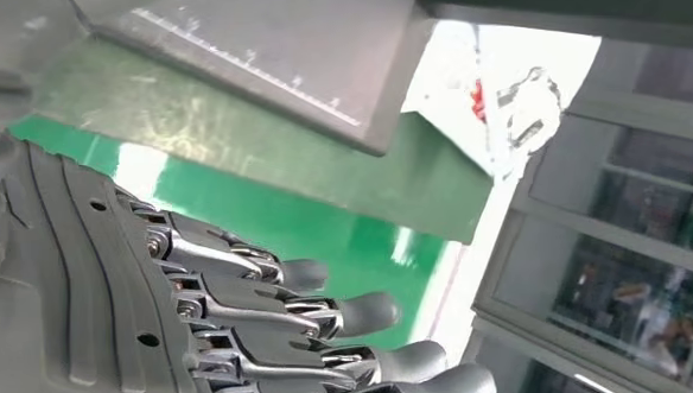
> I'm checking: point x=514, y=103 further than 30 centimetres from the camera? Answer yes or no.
Yes
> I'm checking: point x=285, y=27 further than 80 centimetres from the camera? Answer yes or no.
No
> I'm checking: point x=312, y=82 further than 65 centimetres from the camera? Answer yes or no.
No
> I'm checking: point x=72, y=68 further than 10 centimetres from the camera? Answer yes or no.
Yes
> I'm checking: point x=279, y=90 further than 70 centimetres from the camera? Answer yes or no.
No
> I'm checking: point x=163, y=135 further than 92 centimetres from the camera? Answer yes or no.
No
